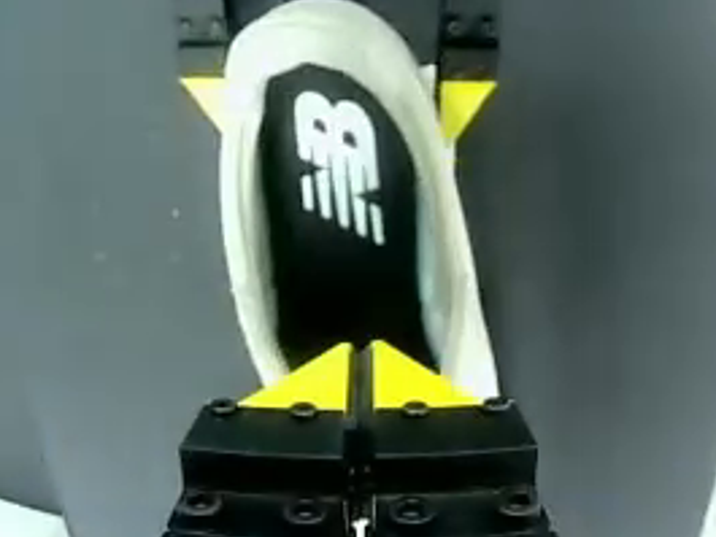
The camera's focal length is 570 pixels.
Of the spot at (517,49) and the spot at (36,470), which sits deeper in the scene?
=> spot at (36,470)
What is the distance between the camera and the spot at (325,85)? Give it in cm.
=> 20.3
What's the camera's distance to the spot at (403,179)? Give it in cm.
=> 21.2
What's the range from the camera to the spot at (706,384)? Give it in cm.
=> 26.5
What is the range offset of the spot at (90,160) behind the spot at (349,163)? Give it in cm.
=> 4.7
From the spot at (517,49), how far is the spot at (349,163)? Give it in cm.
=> 9.9
